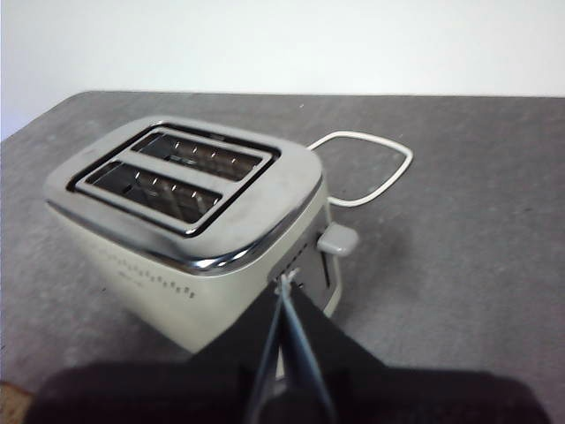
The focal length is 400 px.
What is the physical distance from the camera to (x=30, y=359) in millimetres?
447

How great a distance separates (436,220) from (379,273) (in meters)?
0.110

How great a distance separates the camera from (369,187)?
0.567 meters

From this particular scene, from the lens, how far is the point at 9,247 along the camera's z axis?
607 millimetres

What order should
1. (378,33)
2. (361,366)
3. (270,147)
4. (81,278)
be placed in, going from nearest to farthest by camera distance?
(361,366) < (270,147) < (81,278) < (378,33)

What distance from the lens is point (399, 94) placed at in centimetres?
75.1

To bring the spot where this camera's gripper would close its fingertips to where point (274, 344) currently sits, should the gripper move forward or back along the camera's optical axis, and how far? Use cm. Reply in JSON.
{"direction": "back", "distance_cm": 3.1}

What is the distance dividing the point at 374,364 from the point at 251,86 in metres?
0.843

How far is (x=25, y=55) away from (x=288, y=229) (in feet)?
3.562

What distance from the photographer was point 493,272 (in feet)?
1.406

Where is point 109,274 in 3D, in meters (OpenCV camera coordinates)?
(-0.171, 0.060, 0.380)

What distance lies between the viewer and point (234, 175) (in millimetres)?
361

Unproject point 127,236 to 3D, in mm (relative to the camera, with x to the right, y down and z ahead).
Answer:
(-118, 19, 292)

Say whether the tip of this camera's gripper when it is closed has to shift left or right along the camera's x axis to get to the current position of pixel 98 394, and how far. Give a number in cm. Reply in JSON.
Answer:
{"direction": "left", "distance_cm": 2.5}

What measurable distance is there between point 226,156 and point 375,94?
49.3 cm

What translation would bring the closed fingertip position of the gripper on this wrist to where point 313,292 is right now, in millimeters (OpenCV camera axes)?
(21, 46, 213)

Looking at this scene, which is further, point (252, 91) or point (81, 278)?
point (252, 91)

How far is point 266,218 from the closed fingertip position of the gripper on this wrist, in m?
0.148

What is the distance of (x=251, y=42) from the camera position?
0.795 metres

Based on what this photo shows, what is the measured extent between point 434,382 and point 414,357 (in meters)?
0.352

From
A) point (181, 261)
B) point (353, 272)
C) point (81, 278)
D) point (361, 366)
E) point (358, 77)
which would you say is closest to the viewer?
point (361, 366)

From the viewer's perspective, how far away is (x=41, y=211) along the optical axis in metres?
0.665

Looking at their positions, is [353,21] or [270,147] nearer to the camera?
[270,147]

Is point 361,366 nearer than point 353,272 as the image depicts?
Yes

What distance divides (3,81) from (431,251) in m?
1.229

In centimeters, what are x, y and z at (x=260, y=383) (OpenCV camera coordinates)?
(-0.6, 3.7, 8.4)

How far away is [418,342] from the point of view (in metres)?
0.385
